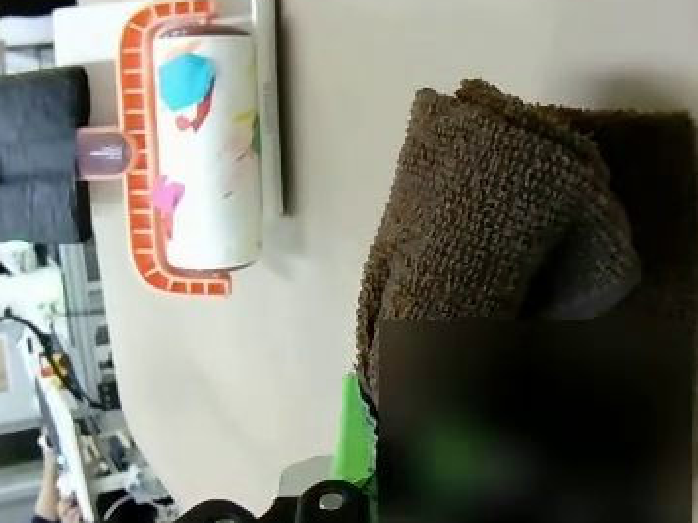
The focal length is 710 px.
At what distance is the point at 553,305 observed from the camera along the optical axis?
0.435 feet

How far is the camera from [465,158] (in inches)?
4.99

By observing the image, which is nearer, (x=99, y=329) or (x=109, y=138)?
(x=109, y=138)

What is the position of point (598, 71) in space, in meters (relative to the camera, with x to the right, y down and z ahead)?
(0.067, -0.050, 0.179)

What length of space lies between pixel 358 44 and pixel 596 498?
218 mm

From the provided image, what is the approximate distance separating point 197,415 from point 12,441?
5959mm

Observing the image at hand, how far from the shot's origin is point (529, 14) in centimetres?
19.6

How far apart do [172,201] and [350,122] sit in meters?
0.09

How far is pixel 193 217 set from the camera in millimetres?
312

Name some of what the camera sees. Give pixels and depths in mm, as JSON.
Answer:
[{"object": "brown cloth", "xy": [502, 193], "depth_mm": 123}, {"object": "lint roller", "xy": [213, 158], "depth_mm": 306}]

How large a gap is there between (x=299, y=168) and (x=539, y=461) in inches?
9.76

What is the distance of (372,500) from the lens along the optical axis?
0.10 m

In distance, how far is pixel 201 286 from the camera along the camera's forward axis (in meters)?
0.33

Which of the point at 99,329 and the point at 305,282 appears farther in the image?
the point at 99,329

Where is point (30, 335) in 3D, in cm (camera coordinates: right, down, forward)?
(-122.6, 29.9, 258.6)

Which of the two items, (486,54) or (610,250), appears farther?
(486,54)

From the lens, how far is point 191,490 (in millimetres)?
608

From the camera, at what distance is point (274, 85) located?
0.32 m
